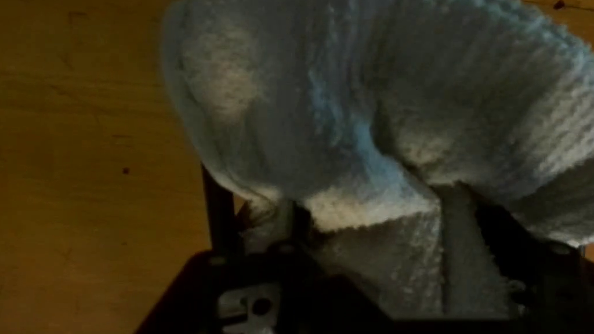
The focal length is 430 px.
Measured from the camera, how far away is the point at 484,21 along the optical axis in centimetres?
12.0

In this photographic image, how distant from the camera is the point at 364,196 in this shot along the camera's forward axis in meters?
0.130

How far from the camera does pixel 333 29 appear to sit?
0.410ft

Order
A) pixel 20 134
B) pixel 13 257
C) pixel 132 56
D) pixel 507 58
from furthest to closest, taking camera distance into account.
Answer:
pixel 13 257, pixel 20 134, pixel 132 56, pixel 507 58

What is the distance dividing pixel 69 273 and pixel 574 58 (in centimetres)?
34.5

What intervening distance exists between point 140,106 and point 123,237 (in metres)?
0.098

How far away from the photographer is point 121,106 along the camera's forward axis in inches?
11.44

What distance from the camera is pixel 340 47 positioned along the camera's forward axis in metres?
0.127

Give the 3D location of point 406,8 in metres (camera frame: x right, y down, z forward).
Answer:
(0.032, -0.047, 0.123)

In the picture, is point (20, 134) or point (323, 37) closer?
point (323, 37)

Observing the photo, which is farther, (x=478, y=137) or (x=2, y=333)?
(x=2, y=333)

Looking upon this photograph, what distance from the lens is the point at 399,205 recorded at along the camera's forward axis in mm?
133

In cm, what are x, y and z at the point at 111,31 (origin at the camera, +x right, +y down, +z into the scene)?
(-11.9, -8.7, 27.9)

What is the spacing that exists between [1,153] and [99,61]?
101 mm

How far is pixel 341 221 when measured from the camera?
13.7 cm

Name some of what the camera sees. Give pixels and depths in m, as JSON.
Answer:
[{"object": "towel", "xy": [361, 79], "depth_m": 0.132}]

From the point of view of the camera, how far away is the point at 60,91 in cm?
29.2

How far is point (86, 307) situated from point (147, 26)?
21.6 centimetres
